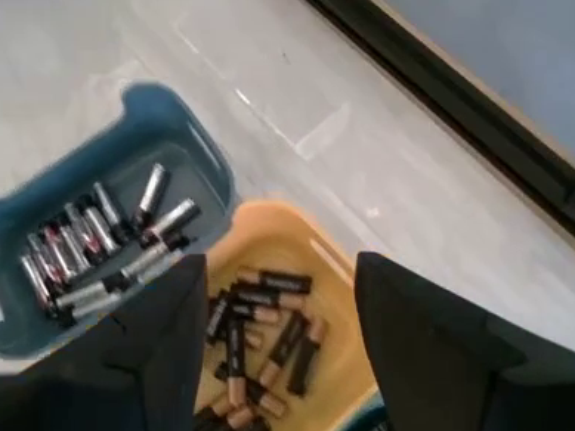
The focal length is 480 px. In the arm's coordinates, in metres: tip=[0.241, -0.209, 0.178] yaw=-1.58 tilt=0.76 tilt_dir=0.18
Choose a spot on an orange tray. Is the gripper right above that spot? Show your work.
Orange tray: at (336, 322)
Where the gripper would land: (309, 345)
Gap right in the picture ≈ 0.016 m
Gap up in the picture ≈ 0.012 m
Picture right, in the arm's axes = (cos(yaw), sin(yaw)) = (cos(-1.58), sin(-1.58)) = (-0.009, -1.000)
Picture up, in the arm's axes = (-sin(yaw), cos(yaw)) = (1.000, -0.009)
Move = gap right × picture right + gap up × picture up = 0.016 × (-0.009, -1.000) + 0.012 × (1.000, -0.009) = (0.012, -0.016) m
Goal = tip + move = (0.241, -0.209) + (0.012, -0.016) = (0.253, -0.225) m
Distance to move = √(0.012² + (-0.016)²) = 0.02000 m
Lined up (within 0.02 m)? 0.02000 ≥ 0.02, so no
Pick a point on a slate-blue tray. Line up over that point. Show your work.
Slate-blue tray: at (70, 254)
Where the gripper would land: (309, 345)
Gap right in the picture ≈ -0.147 m
Gap up in the picture ≈ 0.057 m
Picture right, in the arm's axes = (cos(yaw), sin(yaw)) = (cos(-1.58), sin(-1.58)) = (-0.009, -1.000)
Picture up, in the arm's axes = (-sin(yaw), cos(yaw)) = (1.000, -0.009)
Move = gap right × picture right + gap up × picture up = -0.147 × (-0.009, -1.000) + 0.057 × (1.000, -0.009) = (0.058, 0.146) m
Goal = tip + move = (0.241, -0.209) + (0.058, 0.146) = (0.299, -0.063) m
Distance to move = √(0.058² + 0.146²) = 0.157 m
Lined up before the move (within 0.02 m)? 0.157 ≥ 0.02, so no
